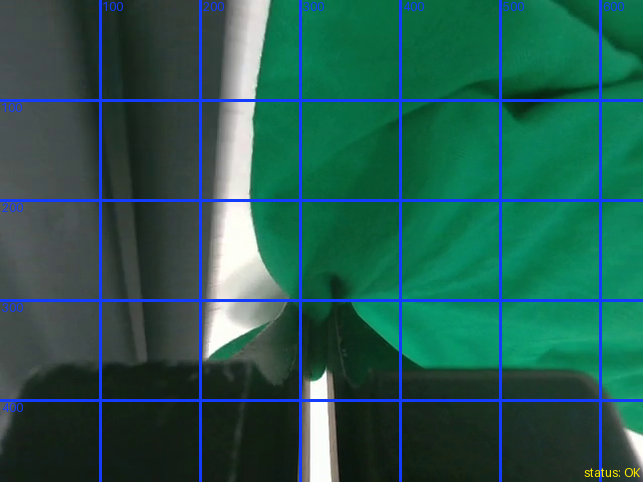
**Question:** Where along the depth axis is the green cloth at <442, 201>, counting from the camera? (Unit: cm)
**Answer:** about 13.4 centimeters

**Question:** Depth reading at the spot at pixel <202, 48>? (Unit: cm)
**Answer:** about 10.7 centimeters

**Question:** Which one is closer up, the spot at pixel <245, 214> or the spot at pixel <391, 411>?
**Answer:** the spot at pixel <391, 411>

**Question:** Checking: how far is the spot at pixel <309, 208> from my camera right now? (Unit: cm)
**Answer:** about 12.2 centimeters

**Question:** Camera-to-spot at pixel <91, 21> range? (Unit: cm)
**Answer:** about 9.8 centimeters

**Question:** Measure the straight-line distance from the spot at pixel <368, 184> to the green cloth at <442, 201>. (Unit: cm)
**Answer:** about 2.7 centimeters

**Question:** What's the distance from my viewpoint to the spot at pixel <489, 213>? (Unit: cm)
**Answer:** about 14.5 centimeters

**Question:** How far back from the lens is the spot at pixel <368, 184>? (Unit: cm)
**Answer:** about 12.7 centimeters

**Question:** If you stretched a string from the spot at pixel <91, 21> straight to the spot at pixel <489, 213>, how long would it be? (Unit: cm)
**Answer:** about 13.7 centimeters

